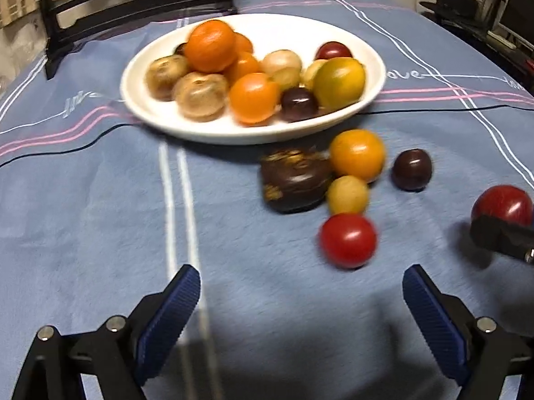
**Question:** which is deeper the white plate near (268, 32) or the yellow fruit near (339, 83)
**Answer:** white plate

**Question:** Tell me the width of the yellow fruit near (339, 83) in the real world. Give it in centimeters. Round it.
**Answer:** 4

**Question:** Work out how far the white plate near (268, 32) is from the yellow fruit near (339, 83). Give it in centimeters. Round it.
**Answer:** 20

